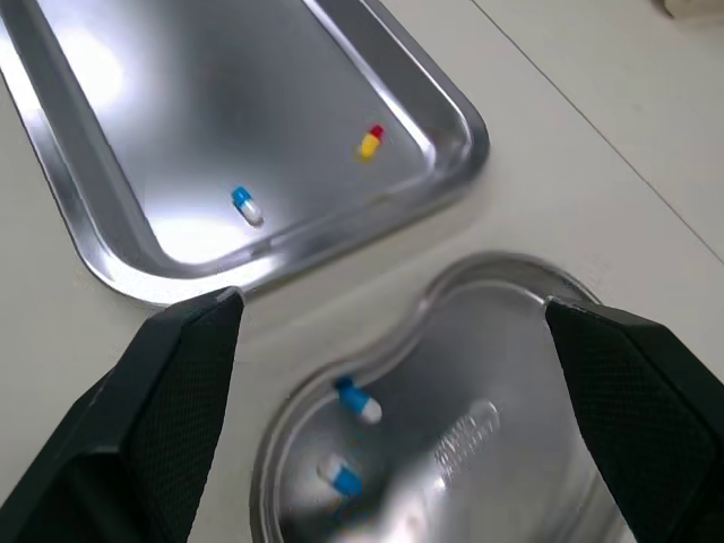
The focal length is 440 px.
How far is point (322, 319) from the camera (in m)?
0.201
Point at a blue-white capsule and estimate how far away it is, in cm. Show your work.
Pixel: (242, 198)
Edge pixels: (235, 190), (259, 224)
Size in the image = sqrt((259 - 235)^2 + (224 - 190)^2) = 42 px
True size ≈ 2.1 cm
Distance from the camera = focal length * true size / size in the image = 440 * 2.1 / 42 = 22.0 cm
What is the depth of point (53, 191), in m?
0.182
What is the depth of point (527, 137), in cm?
27.8
